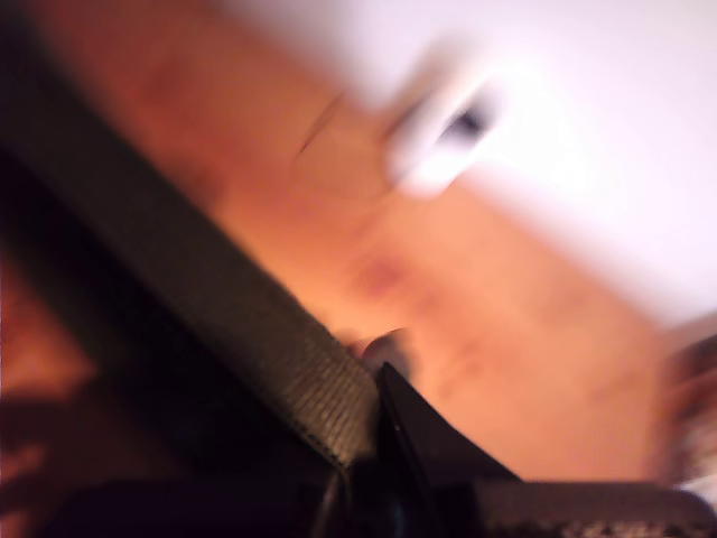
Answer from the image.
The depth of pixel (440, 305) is 19.0 inches.
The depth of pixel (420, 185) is 21.7 inches.
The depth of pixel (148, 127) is 17.9 inches.
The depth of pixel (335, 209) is 19.4 inches.
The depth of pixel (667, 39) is 17.5 inches.
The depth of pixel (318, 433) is 3.6 inches.
